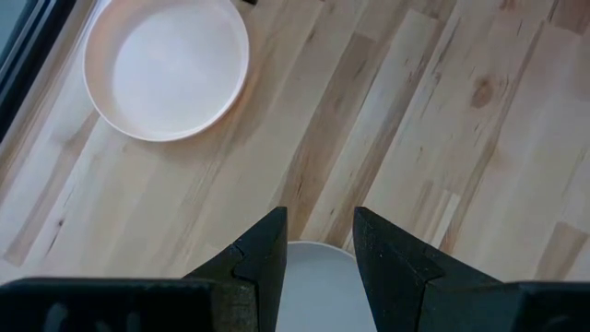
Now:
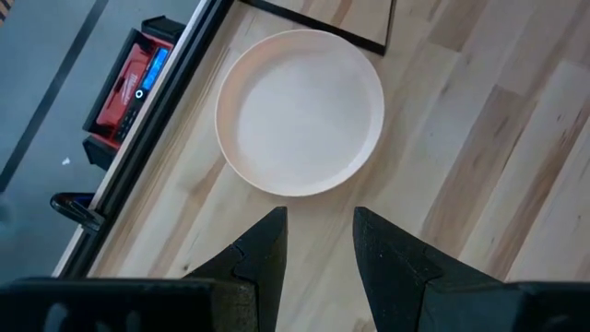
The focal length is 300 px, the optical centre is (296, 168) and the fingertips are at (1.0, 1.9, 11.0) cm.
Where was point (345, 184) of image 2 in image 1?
[219, 123]
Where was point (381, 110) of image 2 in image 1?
[247, 55]
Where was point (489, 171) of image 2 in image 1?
[348, 110]
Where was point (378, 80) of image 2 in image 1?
[243, 27]
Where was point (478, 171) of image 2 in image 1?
[339, 111]
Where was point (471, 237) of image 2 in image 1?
[332, 173]
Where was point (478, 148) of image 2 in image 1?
[339, 90]
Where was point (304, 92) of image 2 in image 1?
[177, 42]
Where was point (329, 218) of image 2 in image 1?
[205, 161]
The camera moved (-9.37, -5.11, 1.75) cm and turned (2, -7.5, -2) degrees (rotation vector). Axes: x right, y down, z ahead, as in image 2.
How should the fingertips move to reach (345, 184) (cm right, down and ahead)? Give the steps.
Match in image 1: (219, 123)
Lens distortion: small
Without the rotation = (219, 123) rotated by (-2, 7.5, 2) degrees = (261, 133)
Disparity in x = 261 - 345 = -84 px
Pixels from centre = 261 - 296 = -35 px
Depth = (focal length × move right - pixels from centre × move ahead) / disparity = (300 × (-9.37) - (-35) × 1.75) / (-84) = (-2811 - (-61.25)) / (-84) = -2749.75 / (-84) = 32.7 cm
Right of the camera = (x - centre x) × depth / focal length = (345 - 296) × 32.7 / 300 = 5.3 cm
Down from the camera = (y - centre y) × depth / focal length = (184 - 168) × 32.7 / 300 = 1.7 cm
From the fingertips = (right, down, depth) - fingertips = (5.3, 1.7, 32.7) - (1.0, 1.9, 11.0) = (4.3, -0.2, 21.7) cm
Would closing now pinch that exact spot? no
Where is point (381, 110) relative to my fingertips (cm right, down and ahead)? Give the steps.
Match in image 1: (247, 55)
Lens distortion: small
Without the rotation = (247, 55) rotated by (-2, 7.5, 2) degrees = (291, 67)
Disparity in x = 291 - 381 = -90 px
Pixels from centre = 291 - 296 = -5 px
Depth = (focal length × move right - pixels from centre × move ahead) / disparity = (300 × (-9.37) - (-5) × 1.75) / (-90) = (-2811 - (-8.75)) / (-90) = -2802.25 / (-90) = 31.1 cm
Right of the camera = (x - centre x) × depth / focal length = (381 - 296) × 31.1 / 300 = 8.8 cm
Down from the camera = (y - centre y) × depth / focal length = (110 - 168) × 31.1 / 300 = -6.0 cm
From the fingertips = (right, down, depth) - fingertips = (8.8, -6.0, 31.1) - (1.0, 1.9, 11.0) = (7.8, -7.9, 20.1) cm
Would closing now pinch that exact spot? no
